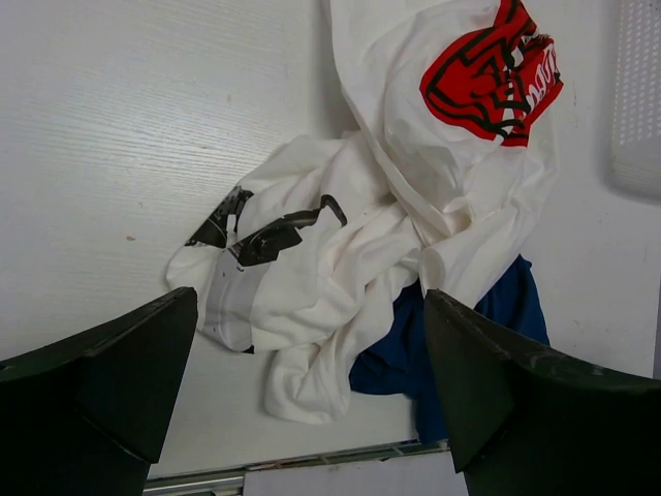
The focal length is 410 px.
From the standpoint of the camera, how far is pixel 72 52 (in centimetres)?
31.4

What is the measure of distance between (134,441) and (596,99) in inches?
29.14

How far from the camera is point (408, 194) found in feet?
1.24

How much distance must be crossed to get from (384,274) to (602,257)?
0.46 meters

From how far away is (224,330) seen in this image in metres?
0.34

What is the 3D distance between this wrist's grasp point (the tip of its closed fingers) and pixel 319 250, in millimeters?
185

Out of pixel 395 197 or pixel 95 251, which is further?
pixel 395 197

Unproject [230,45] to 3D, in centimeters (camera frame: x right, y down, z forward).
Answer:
(-8.4, -18.7, 36.7)

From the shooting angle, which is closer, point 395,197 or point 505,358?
point 505,358

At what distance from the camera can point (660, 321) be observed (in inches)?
28.08

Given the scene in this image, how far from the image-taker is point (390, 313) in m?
0.37

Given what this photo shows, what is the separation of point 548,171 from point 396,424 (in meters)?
0.36

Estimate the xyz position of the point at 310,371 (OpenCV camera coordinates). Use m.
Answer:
(-0.011, 0.110, 0.372)

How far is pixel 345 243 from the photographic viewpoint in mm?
368

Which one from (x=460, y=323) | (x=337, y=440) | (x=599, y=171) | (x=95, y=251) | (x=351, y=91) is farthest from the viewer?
(x=599, y=171)

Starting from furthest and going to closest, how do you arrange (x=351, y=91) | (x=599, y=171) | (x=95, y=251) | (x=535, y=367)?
(x=599, y=171), (x=351, y=91), (x=95, y=251), (x=535, y=367)

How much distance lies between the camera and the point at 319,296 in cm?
34.2

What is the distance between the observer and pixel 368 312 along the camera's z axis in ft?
1.20

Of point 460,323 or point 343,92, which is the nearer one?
point 460,323

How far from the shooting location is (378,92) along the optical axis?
380 millimetres

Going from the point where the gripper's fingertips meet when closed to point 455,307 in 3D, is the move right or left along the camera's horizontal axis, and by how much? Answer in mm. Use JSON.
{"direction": "right", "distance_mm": 44}

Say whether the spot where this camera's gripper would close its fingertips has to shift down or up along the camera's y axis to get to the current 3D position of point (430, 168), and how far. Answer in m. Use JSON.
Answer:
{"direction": "up", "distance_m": 0.086}

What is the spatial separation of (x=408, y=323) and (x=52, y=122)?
0.35m

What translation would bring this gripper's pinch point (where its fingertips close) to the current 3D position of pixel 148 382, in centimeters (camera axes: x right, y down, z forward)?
(-4.2, 1.9, -4.0)

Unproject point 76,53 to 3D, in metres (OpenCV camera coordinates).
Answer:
(-0.194, -0.156, 0.316)

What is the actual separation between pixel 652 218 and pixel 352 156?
62.5 centimetres

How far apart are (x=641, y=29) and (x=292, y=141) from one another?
1.943ft
